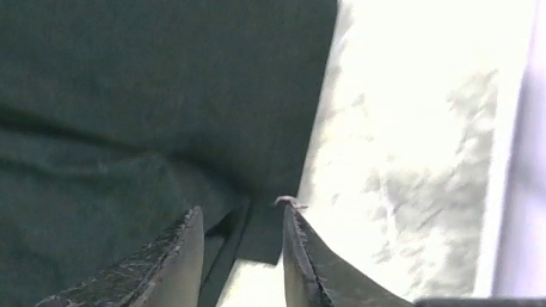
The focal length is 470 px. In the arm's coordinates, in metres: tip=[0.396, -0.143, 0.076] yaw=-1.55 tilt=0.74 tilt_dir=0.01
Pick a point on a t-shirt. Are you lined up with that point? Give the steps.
T-shirt: pixel (81, 57)
Where the gripper would land, going straight down: (246, 185)
Gap right in the picture ≈ -0.069 m
Gap up in the picture ≈ 0.055 m
Picture right, in the arm's axes = (cos(yaw), sin(yaw)) = (cos(-1.55), sin(-1.55)) = (0.021, -1.000)
Picture up, in the arm's axes = (-sin(yaw), cos(yaw)) = (1.000, 0.021)
Move = gap right × picture right + gap up × picture up = -0.069 × (0.021, -1.000) + 0.055 × (1.000, 0.021) = (0.054, 0.070) m
Target = tip + move = (0.396, -0.143) + (0.054, 0.070) = (0.450, -0.073) m
Distance to move = √(0.054² + 0.070²) = 0.088 m
Lined up (within 0.02 m)? 0.088 ≥ 0.02, so no
